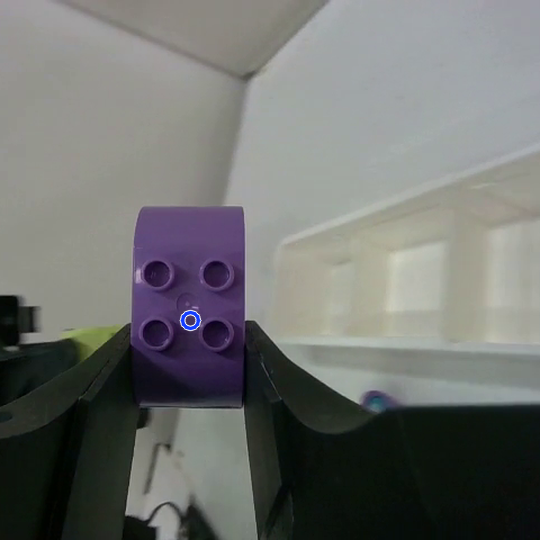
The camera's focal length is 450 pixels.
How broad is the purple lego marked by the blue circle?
approx. 3.1 cm
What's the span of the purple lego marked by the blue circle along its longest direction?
approx. 5.8 cm
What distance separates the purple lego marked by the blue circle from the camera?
approx. 12.2 cm
